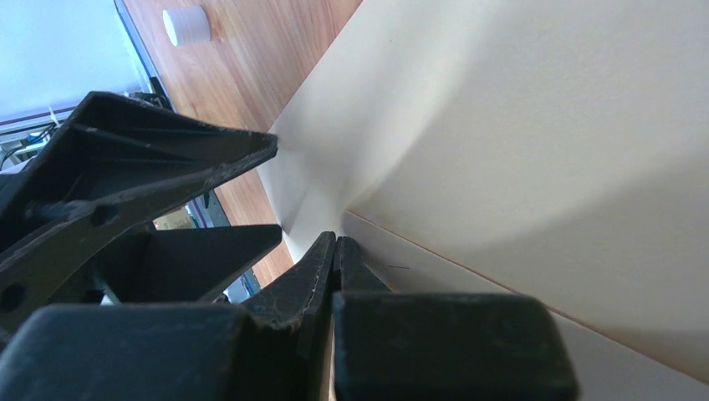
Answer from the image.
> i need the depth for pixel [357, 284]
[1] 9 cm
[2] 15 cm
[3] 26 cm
1
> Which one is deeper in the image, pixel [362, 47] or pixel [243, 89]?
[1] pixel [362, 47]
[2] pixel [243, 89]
2
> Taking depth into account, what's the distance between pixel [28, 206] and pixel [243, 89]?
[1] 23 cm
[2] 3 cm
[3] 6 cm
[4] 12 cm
4
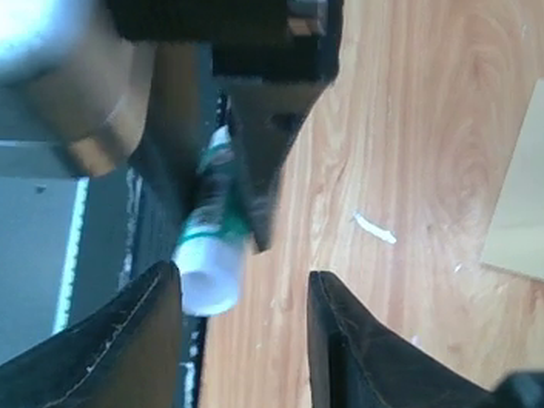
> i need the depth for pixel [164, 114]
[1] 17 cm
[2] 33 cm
1
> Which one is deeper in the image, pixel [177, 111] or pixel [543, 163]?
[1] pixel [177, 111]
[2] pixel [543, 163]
2
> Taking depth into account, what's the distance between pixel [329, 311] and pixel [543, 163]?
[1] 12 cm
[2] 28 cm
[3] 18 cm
2
